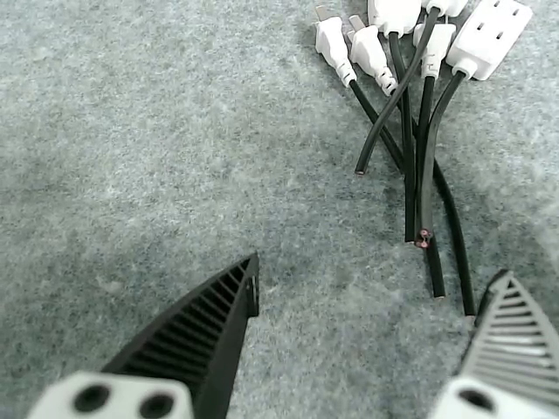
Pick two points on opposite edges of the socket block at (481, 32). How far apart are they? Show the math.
Real size ≈ 2.8 cm
Edges: (466, 22), (508, 51)
Size in the image = √((508 − 466)² + (51 − 22)²) = 51 px
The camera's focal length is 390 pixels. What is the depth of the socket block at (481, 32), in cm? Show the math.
Distance from the camera = focal length × real size / size in the image = 390 × 2.8 / 51 = 21.4 cm
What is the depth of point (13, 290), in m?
0.19
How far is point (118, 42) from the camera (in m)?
0.25
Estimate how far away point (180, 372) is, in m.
0.08
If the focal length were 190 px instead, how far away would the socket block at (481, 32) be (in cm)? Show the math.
Distance from the camera = focal length × real size / size in the image = 190 × 2.8 / 51 = 10.4 cm
